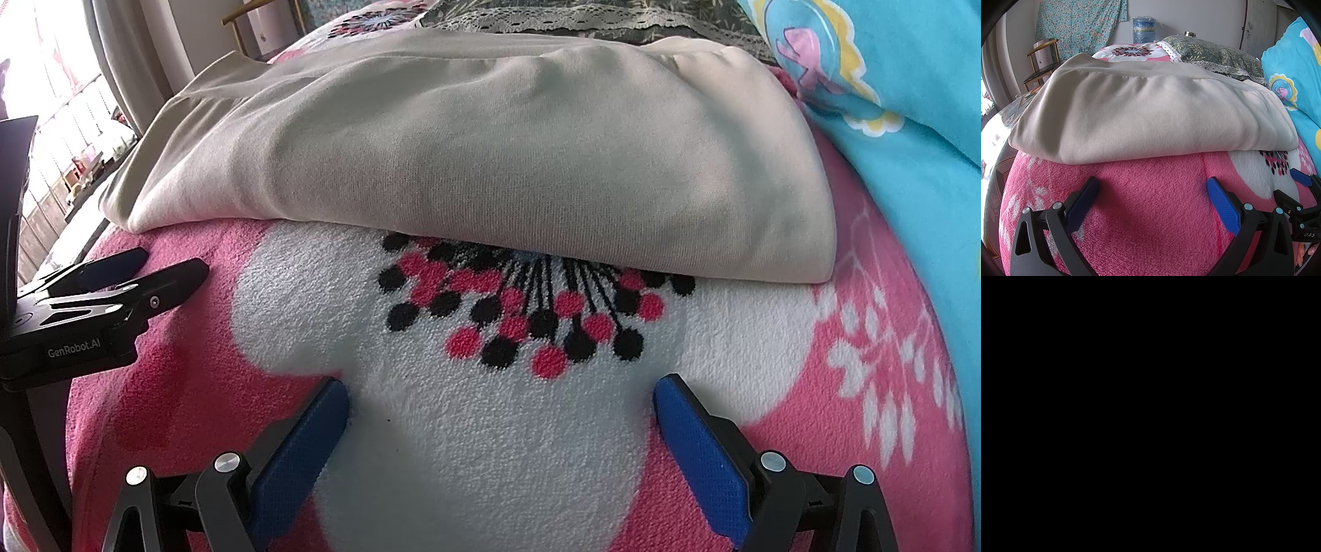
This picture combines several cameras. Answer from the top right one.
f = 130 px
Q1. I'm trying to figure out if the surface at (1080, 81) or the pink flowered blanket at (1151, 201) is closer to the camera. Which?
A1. The pink flowered blanket at (1151, 201) is closer to the camera.

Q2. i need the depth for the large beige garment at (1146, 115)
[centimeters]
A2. Estimated at 10.7 centimeters.

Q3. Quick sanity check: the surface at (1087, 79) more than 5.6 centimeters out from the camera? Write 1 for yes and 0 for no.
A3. 1

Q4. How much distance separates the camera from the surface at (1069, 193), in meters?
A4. It's 0.091 meters away.

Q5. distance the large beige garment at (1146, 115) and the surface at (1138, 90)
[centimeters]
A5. Just about 3.6 centimeters.

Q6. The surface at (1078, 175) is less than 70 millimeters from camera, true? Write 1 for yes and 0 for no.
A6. 0

